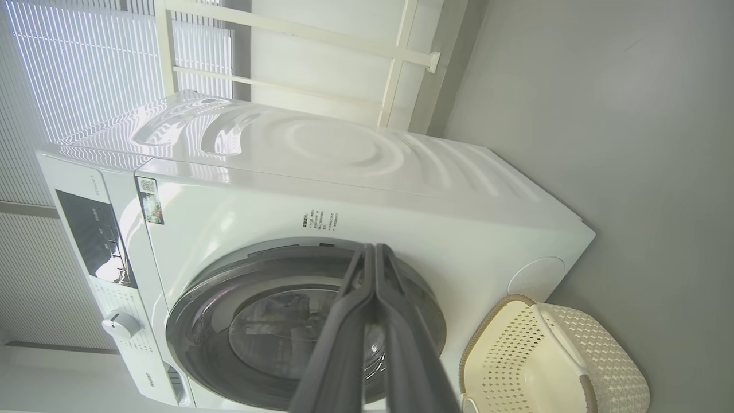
How far away from the viewer does the surface at (66,57) sit?
113.1 centimeters
Distance of the white washing machine at pixel (344,189) from the lens?
41.1 centimeters
In this picture, how far from the camera is the white rail at pixel (286,34)?
111.1 centimeters
Of the surface at (201,296) and the surface at (268,325), which one is farther from the camera?
the surface at (268,325)
